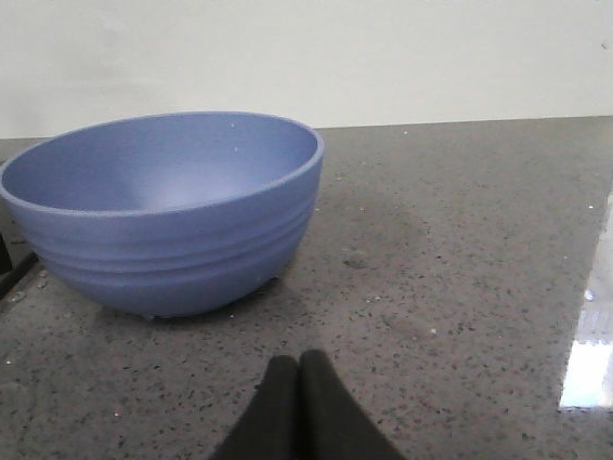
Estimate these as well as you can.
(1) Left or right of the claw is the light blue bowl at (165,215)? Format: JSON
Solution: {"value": "left"}
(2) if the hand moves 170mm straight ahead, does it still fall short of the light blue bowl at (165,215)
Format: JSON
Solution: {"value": false}
